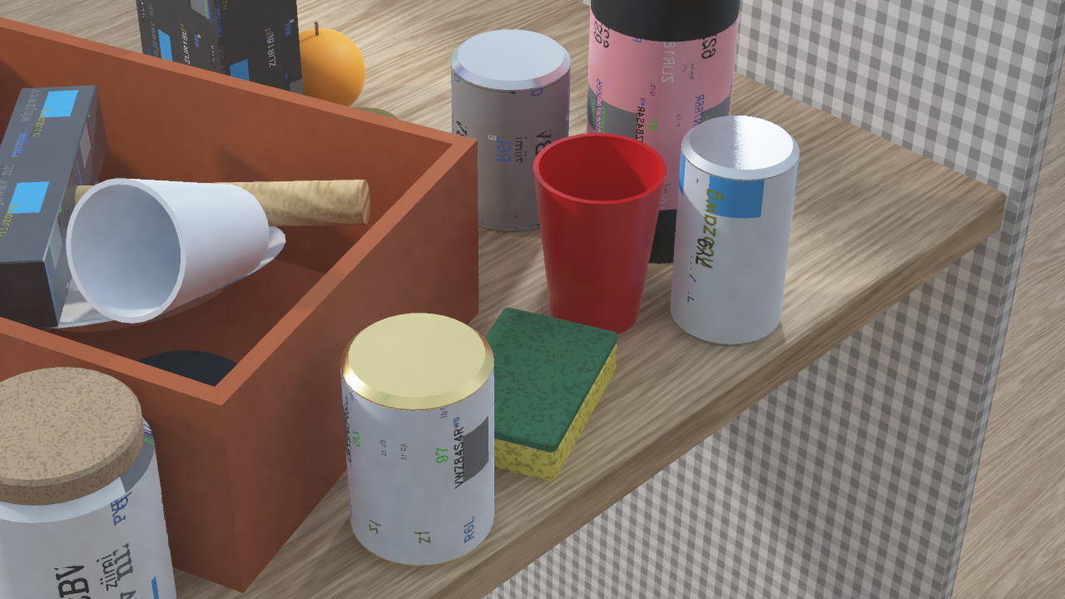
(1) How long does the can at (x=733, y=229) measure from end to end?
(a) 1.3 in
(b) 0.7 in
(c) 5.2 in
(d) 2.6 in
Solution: (c)
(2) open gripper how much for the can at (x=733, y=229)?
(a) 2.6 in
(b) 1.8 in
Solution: (a)
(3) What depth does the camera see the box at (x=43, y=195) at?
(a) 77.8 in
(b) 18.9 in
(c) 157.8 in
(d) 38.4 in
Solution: (d)
